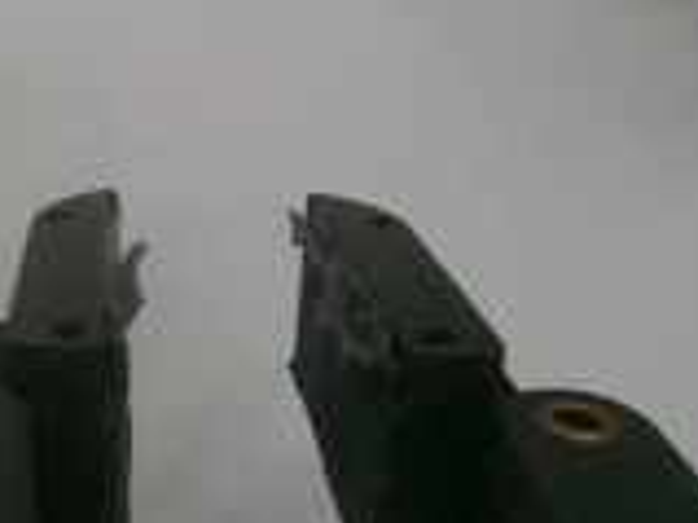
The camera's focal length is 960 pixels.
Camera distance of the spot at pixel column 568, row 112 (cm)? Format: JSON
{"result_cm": 20.8}
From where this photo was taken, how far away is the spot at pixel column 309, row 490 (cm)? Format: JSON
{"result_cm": 14.1}
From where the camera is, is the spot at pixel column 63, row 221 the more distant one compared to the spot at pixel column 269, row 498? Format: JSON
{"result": false}
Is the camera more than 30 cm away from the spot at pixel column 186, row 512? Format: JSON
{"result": false}
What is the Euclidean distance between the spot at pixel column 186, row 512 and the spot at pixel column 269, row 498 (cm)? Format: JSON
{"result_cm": 1.3}
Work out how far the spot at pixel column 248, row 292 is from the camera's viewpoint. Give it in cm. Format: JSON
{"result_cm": 15.8}
